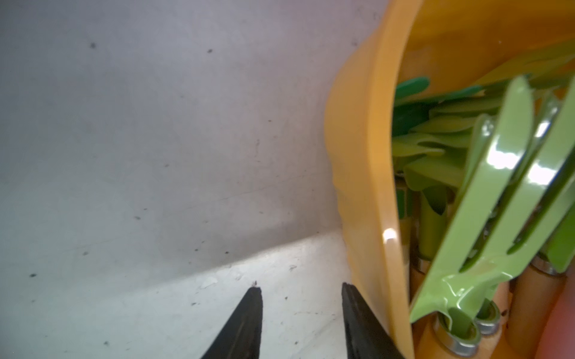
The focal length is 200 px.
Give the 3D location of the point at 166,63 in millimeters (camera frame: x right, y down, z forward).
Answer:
(-54, -45, 83)

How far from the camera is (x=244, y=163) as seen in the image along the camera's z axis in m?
0.101

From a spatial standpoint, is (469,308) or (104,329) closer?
(469,308)

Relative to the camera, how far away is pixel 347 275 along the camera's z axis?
134mm

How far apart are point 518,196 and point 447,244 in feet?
0.085

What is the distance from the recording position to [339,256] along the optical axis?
129 mm

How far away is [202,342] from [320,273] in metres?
0.080

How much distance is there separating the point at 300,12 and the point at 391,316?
0.116 meters

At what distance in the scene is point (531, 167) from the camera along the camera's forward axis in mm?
62

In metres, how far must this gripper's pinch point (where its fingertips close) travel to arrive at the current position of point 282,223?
0.034

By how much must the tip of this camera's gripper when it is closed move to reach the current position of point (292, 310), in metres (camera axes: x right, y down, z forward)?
(-0.003, 0.028, 0.034)

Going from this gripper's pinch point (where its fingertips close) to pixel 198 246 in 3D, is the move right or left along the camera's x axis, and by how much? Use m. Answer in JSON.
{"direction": "left", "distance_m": 0.051}

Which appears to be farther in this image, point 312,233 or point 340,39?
point 312,233

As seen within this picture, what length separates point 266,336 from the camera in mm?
129

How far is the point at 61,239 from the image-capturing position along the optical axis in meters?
0.089

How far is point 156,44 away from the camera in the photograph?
0.265 feet

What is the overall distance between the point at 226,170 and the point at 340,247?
8.1 centimetres

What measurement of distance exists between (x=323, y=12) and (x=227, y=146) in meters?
0.073

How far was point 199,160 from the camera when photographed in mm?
95

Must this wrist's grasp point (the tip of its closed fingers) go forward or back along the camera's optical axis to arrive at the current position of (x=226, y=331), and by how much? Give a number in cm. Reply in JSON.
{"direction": "back", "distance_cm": 2.8}

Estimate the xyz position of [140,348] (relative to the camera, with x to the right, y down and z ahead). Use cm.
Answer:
(-8.6, 8.7, 11.0)

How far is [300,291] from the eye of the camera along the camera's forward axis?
127 millimetres

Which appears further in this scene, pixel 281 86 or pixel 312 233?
pixel 312 233

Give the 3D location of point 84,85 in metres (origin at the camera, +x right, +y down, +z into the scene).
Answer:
(-0.083, -0.035, 0.078)

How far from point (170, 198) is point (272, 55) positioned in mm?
79
